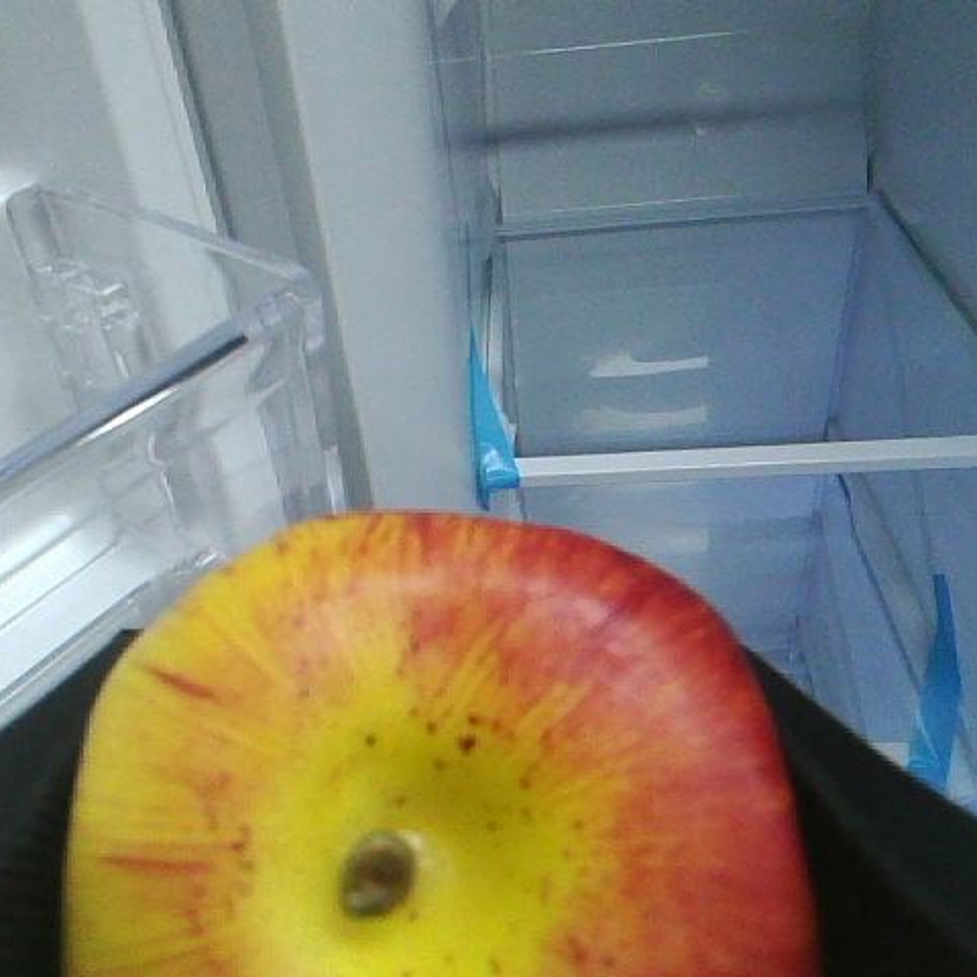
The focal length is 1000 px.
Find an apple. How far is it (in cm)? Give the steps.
Location: (438, 754)
Endpoints: (84, 744), (776, 744)
Apparent span = 776 - 84 = 692 px
True span ≈ 5.8 cm
Depth = focal length * true span / apparent span = 1000 * 5.8 / 692 = 8.4 cm
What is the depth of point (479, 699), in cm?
8.3
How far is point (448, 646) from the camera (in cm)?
8.5
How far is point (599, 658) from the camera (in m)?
0.085
